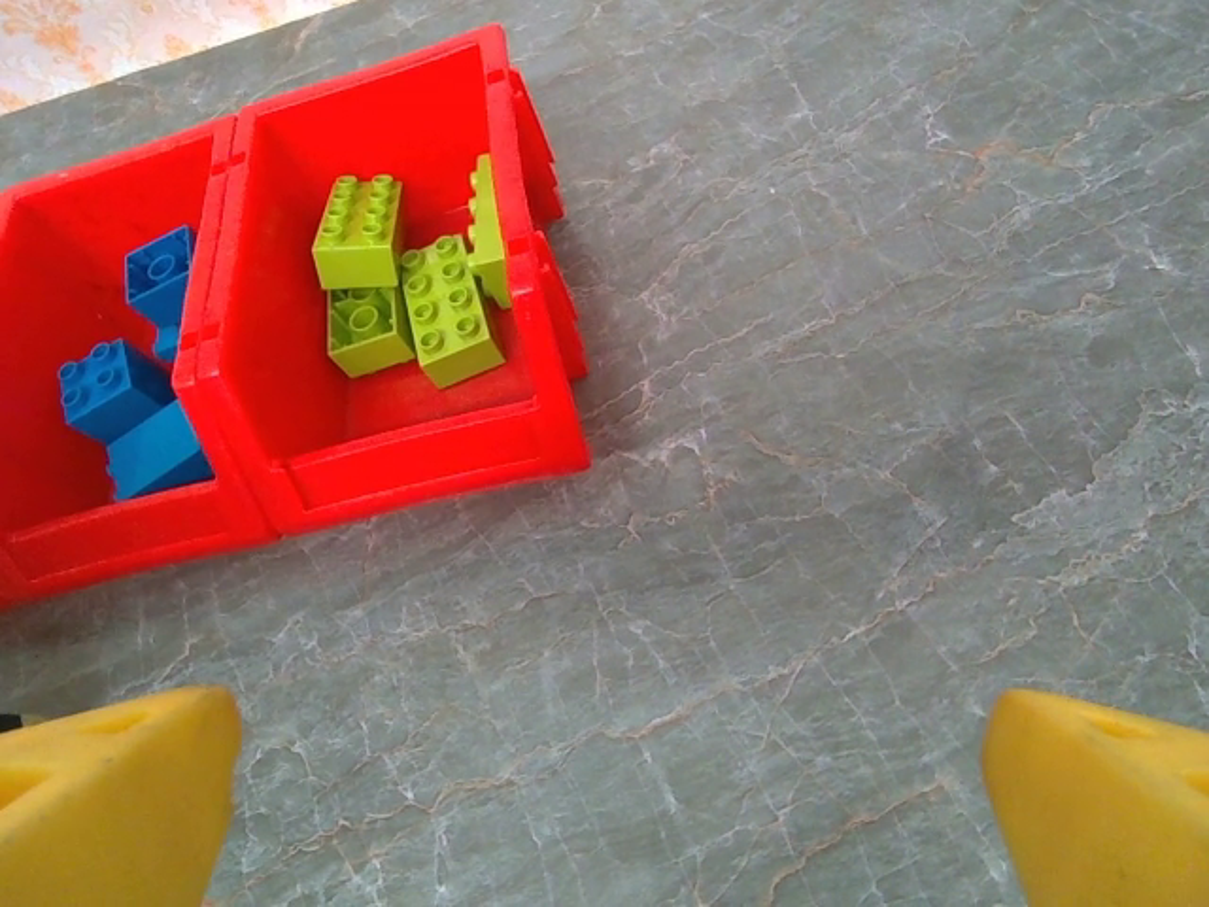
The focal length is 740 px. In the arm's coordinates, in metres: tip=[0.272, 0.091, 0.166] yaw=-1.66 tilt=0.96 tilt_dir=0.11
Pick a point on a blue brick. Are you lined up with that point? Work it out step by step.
Blue brick: at (116, 386)
Spot straight below the gripper: (750, 785)
Error right in the picture ~ -0.248 m
Error up in the picture ~ 0.153 m
Picture right, in the arm's axes = (cos(yaw), sin(yaw)) = (cos(-1.66), sin(-1.66)) = (-0.089, -0.996)
Picture up, in the arm's axes = (-sin(yaw), cos(yaw)) = (0.996, -0.089)
Move = error right * picture right + error up * picture up = -0.248 * (-0.089, -0.996) + 0.153 * (0.996, -0.089) = (0.174, 0.233) m
New position = tip + move = (0.272, 0.091) + (0.174, 0.233) = (0.446, 0.324) m
Length of the move = sqrt(0.174**2 + 0.233**2) = 0.291 m
Lined up (within 0.02 m)? 0.291 >= 0.02, so no
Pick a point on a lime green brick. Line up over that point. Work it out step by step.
Lime green brick: at (456, 344)
Spot straight below the gripper: (750, 785)
Error right in the picture ~ -0.103 m
Error up in the picture ~ 0.163 m
Picture right, in the arm's axes = (cos(yaw), sin(yaw)) = (cos(-1.66), sin(-1.66)) = (-0.089, -0.996)
Picture up, in the arm's axes = (-sin(yaw), cos(yaw)) = (0.996, -0.089)
Move = error right * picture right + error up * picture up = -0.103 * (-0.089, -0.996) + 0.163 * (0.996, -0.089) = (0.172, 0.088) m
New position = tip + move = (0.272, 0.091) + (0.172, 0.088) = (0.444, 0.179) m
Length of the move = sqrt(0.172**2 + 0.088**2) = 0.193 m
Already lined up (within 0.02 m)? 0.193 >= 0.02, so no
